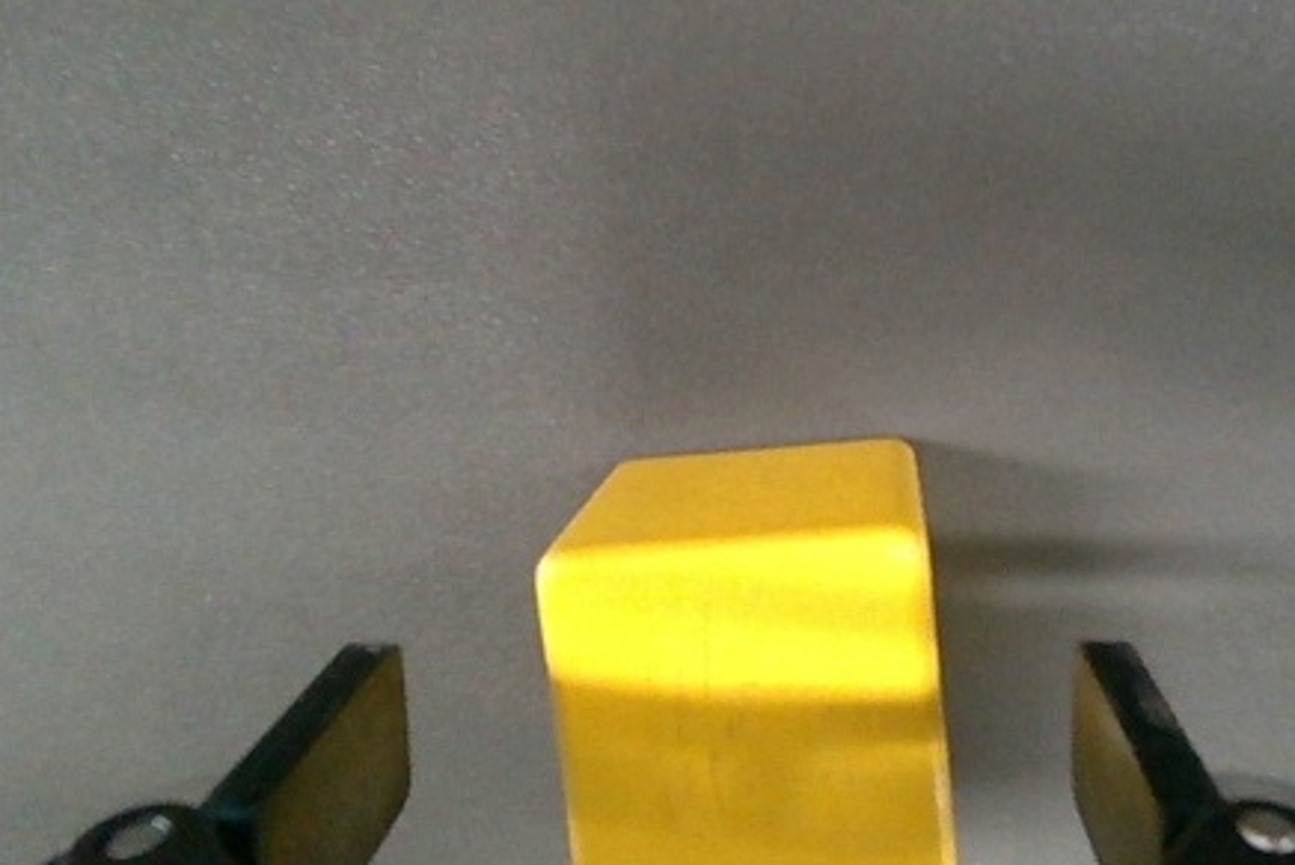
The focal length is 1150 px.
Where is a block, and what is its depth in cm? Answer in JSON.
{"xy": [735, 598], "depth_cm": 13.6}
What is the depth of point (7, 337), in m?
0.195
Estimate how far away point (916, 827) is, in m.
0.137
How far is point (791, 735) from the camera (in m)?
0.137
